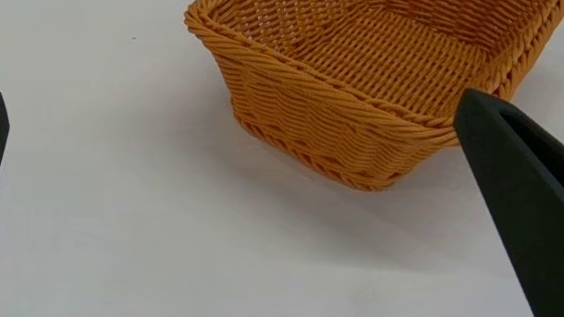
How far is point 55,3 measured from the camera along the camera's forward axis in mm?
528

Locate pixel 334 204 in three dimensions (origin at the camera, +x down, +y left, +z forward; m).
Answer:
(0.030, -0.032, 0.396)

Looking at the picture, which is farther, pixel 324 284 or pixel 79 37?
pixel 79 37

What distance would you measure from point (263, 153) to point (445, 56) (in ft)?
0.73

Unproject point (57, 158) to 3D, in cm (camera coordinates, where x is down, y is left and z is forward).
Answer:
(0.0, 15.0, 38.3)

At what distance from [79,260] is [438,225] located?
0.737 ft

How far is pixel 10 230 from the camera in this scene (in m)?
0.33

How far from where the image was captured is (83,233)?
34.2 centimetres

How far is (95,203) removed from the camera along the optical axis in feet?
1.18

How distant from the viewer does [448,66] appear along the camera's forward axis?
539mm

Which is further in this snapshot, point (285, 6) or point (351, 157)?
point (285, 6)

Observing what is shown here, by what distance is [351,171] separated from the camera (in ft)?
1.29

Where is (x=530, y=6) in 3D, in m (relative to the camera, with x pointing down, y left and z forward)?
(-0.128, -0.204, 0.525)

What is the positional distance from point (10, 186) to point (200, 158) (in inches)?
4.95

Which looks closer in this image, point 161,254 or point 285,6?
point 161,254

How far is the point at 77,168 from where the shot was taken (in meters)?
0.38

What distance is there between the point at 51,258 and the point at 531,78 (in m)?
0.43

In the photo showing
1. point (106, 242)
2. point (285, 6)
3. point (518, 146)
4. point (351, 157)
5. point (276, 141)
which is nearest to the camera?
point (518, 146)

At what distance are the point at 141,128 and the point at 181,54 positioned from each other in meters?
0.10

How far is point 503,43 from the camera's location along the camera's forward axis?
1.776 feet

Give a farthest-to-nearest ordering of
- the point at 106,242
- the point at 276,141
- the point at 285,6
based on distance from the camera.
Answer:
1. the point at 285,6
2. the point at 276,141
3. the point at 106,242

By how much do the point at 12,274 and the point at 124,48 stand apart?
23.7 centimetres

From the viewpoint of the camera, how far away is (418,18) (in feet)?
1.94
